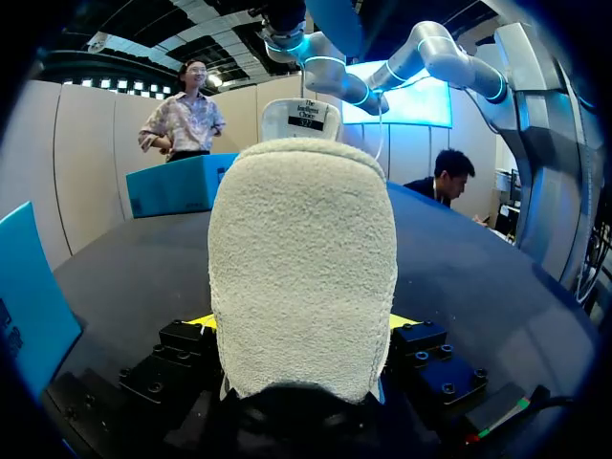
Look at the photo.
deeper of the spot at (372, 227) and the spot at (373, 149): The spot at (373, 149)
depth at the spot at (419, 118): 127 centimetres
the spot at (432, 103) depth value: 114 centimetres
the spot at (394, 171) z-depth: 205 centimetres
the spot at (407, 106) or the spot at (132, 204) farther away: The spot at (407, 106)
